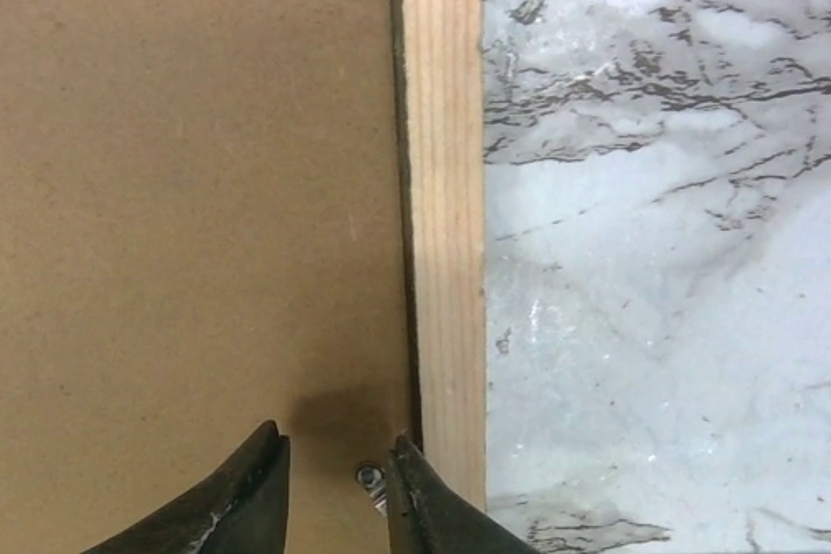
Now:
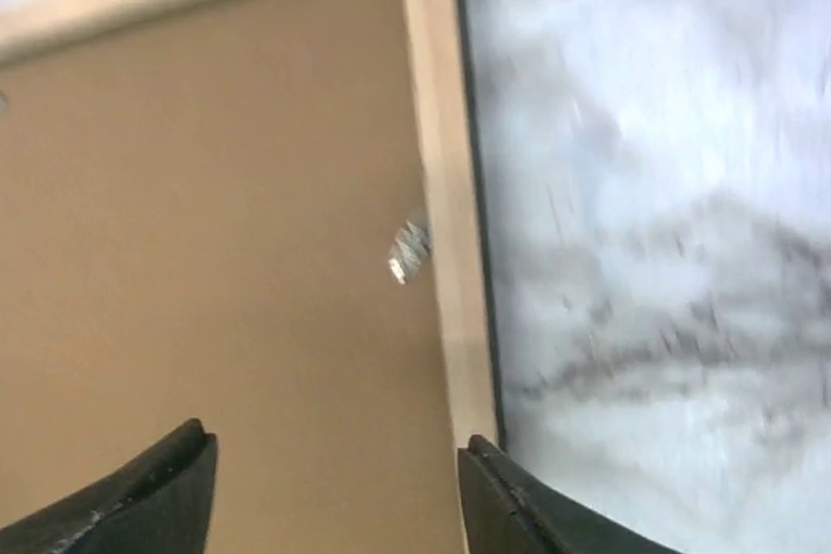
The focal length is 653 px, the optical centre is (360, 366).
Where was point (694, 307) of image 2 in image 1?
[661, 6]
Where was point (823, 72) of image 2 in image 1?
out of view
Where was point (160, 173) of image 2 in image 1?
out of view
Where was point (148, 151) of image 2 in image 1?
out of view
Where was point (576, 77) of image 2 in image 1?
out of view
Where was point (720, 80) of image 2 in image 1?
out of view
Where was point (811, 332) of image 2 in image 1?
[808, 53]
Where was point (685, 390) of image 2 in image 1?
[633, 143]
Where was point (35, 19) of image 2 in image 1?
out of view
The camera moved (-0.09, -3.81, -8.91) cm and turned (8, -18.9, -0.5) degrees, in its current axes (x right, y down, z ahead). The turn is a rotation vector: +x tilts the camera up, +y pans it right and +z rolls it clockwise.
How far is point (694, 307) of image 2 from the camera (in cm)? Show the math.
Same point in image 1: (661, 6)
Lens distortion: small
With the camera's turn undone = (661, 6) rotated by (-8, 18.9, 0.5) degrees = (948, 52)
Parallax in y = 52 - 307 = -255 px
Pixels from centre = 52 - 366 = -314 px
Depth = (focal length · move down - pixels from centre · move ahead) / parallax = (653 · (-3.81) - (-314) · (-8.91)) / (-255) = (-2487.93 - 2797.74) / (-255) = -5285.67 / (-255) = 20.7 cm
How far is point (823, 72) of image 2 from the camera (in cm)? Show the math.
Same point in image 1: out of view, so can't triangulate
Estimated depth ≈ 17.9 cm
